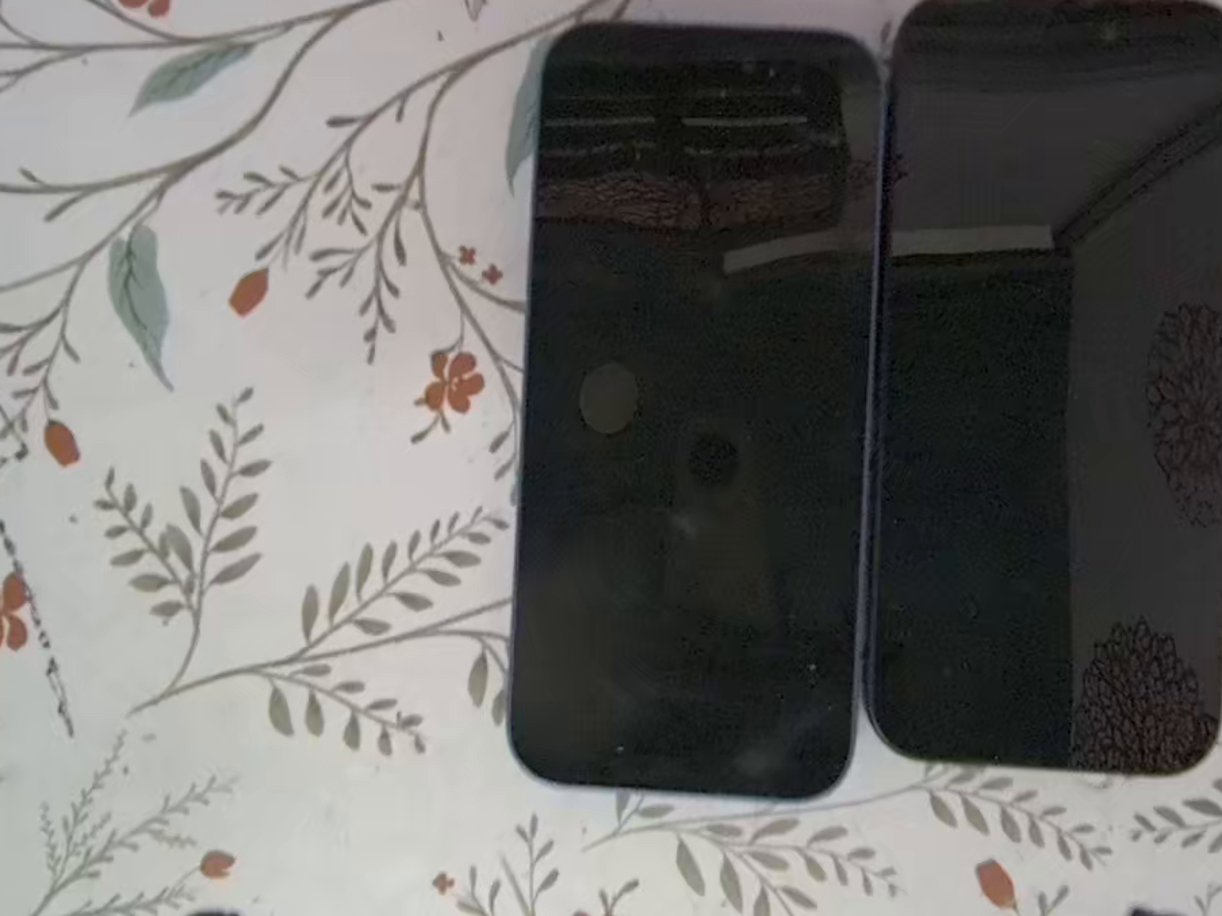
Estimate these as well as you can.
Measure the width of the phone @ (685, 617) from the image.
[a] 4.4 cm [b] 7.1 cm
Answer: [b]
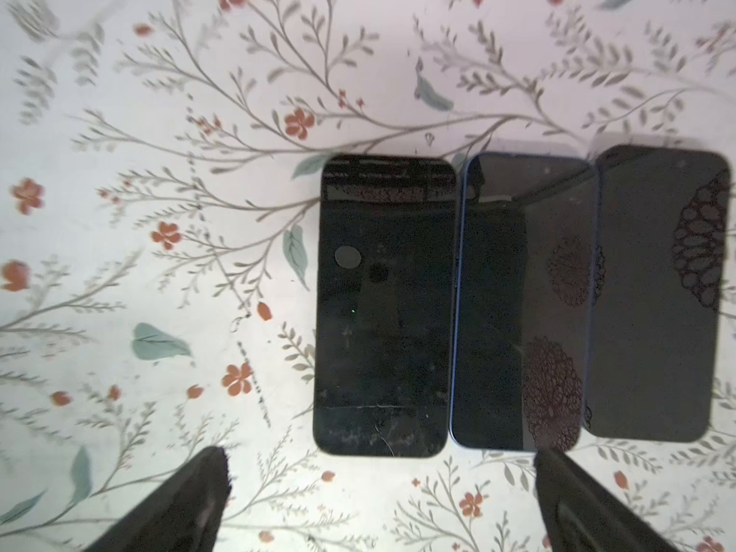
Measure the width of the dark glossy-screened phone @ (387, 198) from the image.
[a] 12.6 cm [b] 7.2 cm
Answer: [b]
